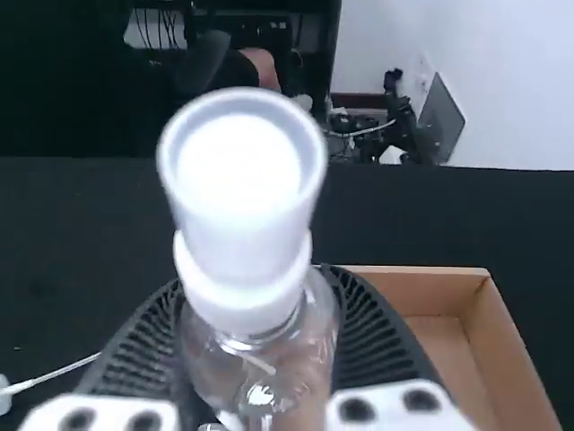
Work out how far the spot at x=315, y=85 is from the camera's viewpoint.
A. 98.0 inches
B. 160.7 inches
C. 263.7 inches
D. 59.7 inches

D

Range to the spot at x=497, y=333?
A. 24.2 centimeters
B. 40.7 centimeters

A

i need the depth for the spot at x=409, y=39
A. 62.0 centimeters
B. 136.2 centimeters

B

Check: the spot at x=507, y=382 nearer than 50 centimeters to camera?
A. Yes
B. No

A

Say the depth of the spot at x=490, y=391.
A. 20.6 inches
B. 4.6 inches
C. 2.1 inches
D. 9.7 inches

D

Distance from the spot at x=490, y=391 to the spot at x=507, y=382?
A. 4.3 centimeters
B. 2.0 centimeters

B

